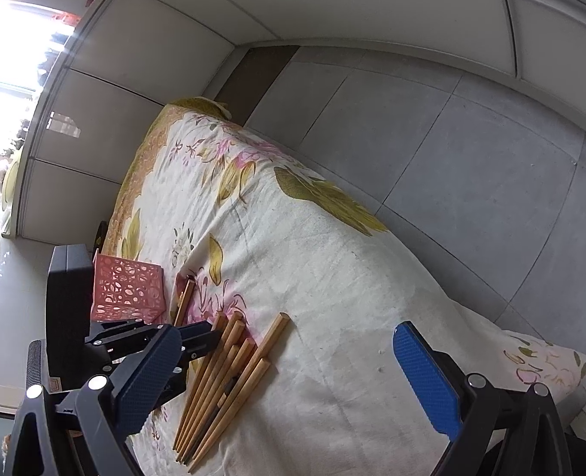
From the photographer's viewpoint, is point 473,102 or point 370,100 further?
point 370,100

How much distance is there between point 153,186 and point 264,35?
0.710 metres

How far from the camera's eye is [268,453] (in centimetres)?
15.8

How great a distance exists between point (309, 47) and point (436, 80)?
508 millimetres

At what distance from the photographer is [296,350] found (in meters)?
0.168

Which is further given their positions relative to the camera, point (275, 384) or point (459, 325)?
point (275, 384)

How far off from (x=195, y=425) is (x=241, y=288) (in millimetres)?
165

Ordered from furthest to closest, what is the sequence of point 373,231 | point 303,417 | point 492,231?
1. point 492,231
2. point 373,231
3. point 303,417

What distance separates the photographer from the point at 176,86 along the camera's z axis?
3.061 feet

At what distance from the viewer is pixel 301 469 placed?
0.136 meters

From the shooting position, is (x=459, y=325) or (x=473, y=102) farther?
(x=473, y=102)

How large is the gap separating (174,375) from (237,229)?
136 millimetres

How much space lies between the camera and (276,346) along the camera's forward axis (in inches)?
7.07

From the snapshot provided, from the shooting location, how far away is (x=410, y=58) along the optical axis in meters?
0.497

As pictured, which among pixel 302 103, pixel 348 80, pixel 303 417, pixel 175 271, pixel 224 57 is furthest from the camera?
pixel 224 57

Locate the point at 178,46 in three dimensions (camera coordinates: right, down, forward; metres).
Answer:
(-0.473, -0.818, 0.822)

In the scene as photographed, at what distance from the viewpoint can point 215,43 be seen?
2.976ft

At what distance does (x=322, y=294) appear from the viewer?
0.539ft

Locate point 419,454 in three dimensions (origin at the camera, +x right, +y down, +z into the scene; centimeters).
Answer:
(7.1, 11.7, 9.6)

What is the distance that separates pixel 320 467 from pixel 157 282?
0.984 ft

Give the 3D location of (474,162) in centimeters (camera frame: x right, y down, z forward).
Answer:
(32.6, -14.2, 38.2)

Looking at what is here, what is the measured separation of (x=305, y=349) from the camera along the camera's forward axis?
16.3 cm

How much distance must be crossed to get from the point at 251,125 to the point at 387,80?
1.576 feet
